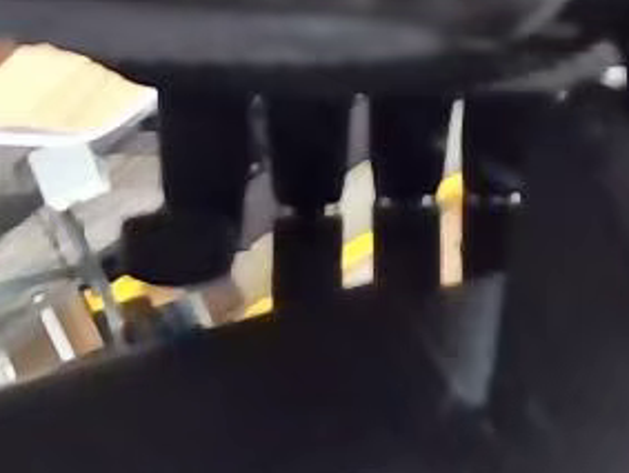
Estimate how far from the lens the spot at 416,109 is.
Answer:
11.0cm.
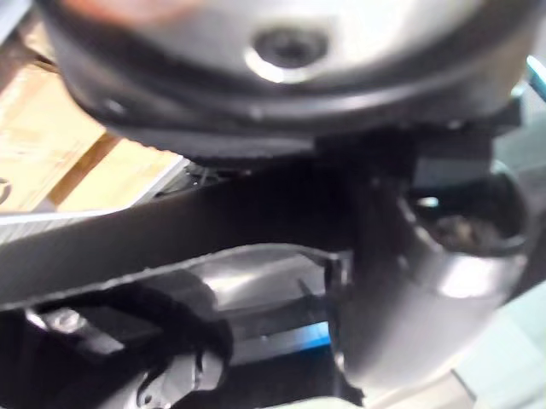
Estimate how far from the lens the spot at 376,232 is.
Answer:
6.1cm.
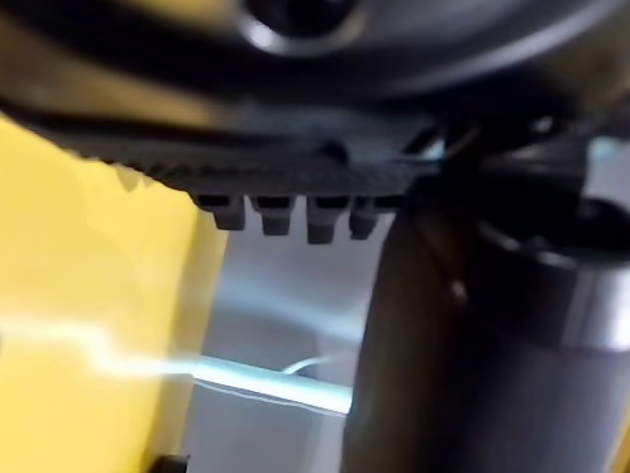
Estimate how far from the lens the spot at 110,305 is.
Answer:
21.5cm.
